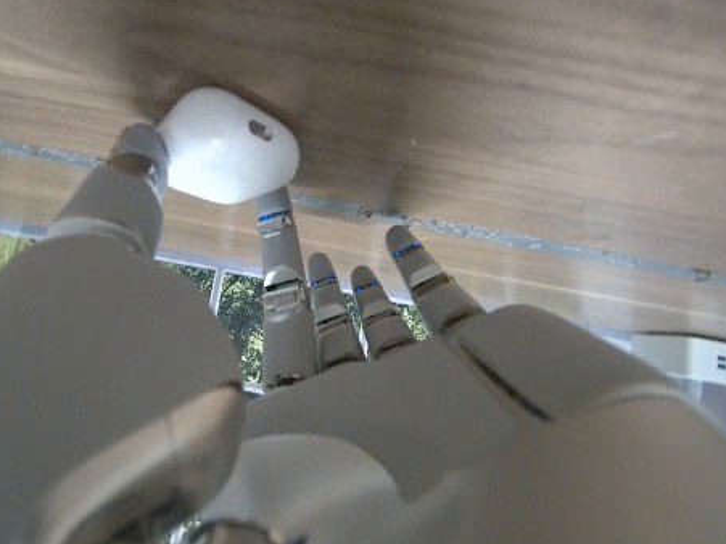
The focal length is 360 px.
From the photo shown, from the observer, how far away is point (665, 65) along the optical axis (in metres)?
0.10

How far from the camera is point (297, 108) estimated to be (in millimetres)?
117

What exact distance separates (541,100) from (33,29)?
145 mm

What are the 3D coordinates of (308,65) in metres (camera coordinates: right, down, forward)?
(-0.016, -0.053, 0.100)

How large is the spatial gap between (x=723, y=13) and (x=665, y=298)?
0.982 ft

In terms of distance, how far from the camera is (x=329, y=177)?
0.17 meters

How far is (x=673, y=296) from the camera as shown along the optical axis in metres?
0.32

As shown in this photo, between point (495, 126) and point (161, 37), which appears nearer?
point (161, 37)

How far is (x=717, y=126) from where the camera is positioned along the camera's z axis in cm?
11.8

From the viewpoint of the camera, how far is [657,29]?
0.09m

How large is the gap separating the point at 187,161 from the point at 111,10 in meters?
0.04

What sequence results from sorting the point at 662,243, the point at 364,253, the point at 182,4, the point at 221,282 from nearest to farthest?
the point at 182,4, the point at 662,243, the point at 364,253, the point at 221,282

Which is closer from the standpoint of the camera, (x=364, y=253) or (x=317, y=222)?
(x=317, y=222)

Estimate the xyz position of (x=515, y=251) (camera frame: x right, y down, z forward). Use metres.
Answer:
(0.093, -0.011, 0.249)

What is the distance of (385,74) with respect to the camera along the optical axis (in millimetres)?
103

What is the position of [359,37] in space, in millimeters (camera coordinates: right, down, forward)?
(-2, -53, 90)

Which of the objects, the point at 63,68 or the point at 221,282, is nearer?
the point at 63,68

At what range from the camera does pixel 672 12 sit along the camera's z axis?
8.4cm

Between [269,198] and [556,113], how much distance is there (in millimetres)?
94

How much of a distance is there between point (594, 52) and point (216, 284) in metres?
0.42

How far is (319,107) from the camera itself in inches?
4.60

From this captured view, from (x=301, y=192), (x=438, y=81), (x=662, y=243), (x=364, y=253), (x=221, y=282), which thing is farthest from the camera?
(x=221, y=282)

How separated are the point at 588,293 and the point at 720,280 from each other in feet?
0.28
